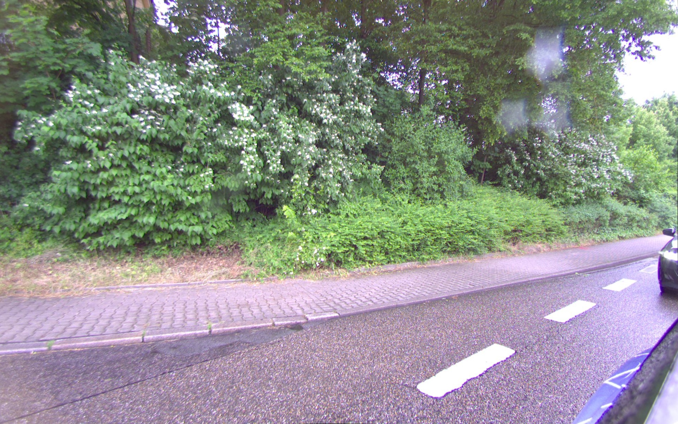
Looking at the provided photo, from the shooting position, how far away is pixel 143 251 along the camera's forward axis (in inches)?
260

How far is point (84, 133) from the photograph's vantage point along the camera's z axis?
18.4ft

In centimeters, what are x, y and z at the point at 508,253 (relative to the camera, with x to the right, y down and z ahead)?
(485, 122, 977)

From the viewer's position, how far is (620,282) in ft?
23.2

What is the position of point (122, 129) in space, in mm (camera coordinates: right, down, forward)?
(-3442, -1222, 5691)

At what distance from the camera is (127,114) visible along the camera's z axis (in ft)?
20.2

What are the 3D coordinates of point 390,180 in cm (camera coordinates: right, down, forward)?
(152, -73, 954)

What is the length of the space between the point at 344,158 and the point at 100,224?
4929mm

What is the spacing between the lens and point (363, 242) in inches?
283

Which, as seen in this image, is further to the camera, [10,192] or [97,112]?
[10,192]

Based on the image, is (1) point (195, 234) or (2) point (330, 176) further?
(2) point (330, 176)

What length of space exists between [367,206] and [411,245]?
1611mm

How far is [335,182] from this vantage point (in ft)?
25.1

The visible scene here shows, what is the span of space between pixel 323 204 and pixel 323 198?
16cm

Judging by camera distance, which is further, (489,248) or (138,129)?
(489,248)

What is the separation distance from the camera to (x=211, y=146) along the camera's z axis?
644 cm

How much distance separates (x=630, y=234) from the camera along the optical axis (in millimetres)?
14448

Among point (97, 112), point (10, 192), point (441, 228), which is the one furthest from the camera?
point (441, 228)

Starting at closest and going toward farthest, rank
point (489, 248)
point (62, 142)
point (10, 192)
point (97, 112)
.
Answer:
point (97, 112) < point (62, 142) < point (10, 192) < point (489, 248)

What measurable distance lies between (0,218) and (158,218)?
2.69m

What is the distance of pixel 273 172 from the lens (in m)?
6.96

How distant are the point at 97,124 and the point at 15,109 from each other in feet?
10.2

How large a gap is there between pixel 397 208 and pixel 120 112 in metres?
6.06
